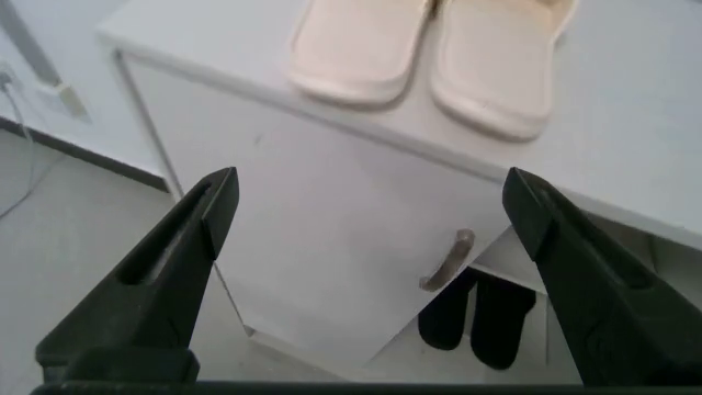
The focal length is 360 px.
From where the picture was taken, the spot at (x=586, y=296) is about 0.083 meters away.
